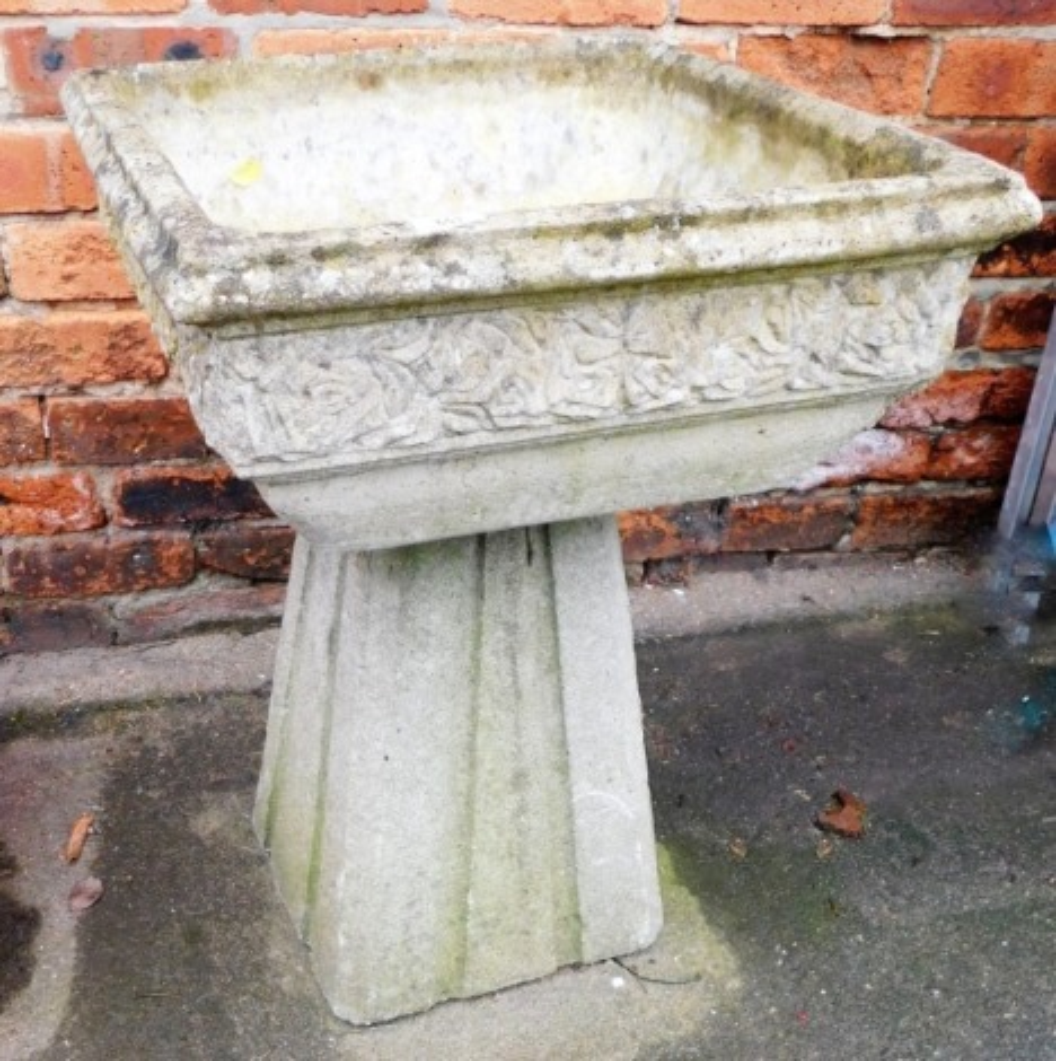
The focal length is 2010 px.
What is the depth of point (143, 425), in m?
1.925
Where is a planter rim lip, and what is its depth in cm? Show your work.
Pixel: (517, 238)
Endpoints: (104, 211), (1039, 204)
Size in the image = √((1039 − 104)² + (211 − 204)²) = 935 px
Actual size ≈ 56.5 cm
Depth = focal length × actual size ÷ size in the image = 2010 × 56.5 ÷ 935 = 121.5 cm
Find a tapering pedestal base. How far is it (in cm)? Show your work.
Pixel: (459, 764)
Endpoints: (427, 1007), (481, 538)
Size in the image = √((481 − 427)² + (1007 − 538)²) = 472 px
Actual size ≈ 36.7 cm
Depth = focal length × actual size ÷ size in the image = 2010 × 36.7 ÷ 472 = 156.3 cm
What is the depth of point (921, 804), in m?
1.871
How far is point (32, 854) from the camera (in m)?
1.782
